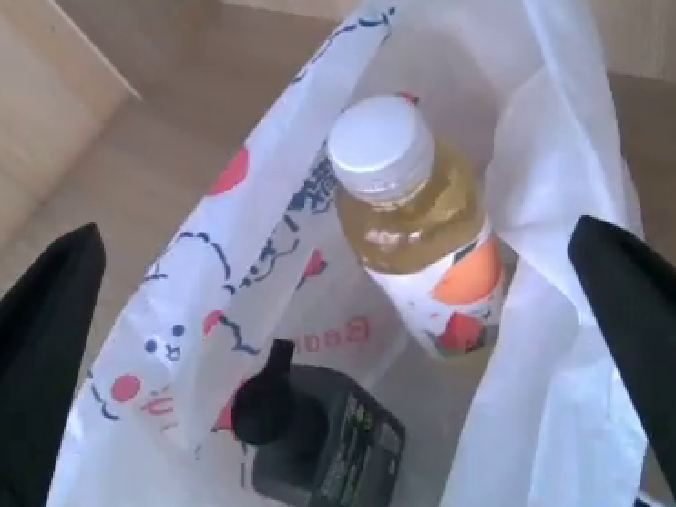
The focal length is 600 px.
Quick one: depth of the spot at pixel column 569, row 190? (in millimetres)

248

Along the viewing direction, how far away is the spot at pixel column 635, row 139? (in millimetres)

393

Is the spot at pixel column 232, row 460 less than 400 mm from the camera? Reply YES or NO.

YES

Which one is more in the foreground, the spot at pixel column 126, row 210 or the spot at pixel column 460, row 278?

spot at pixel column 460, row 278

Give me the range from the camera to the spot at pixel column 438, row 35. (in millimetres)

266

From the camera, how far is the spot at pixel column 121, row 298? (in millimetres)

489

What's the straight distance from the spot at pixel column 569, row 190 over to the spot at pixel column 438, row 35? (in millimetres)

87

